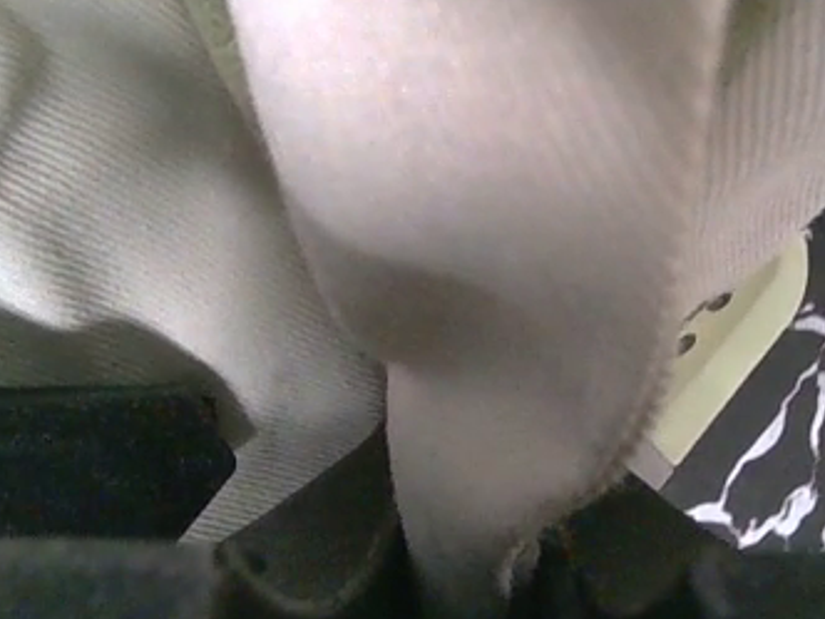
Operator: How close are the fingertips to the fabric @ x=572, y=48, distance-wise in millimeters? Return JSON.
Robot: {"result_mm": 93}
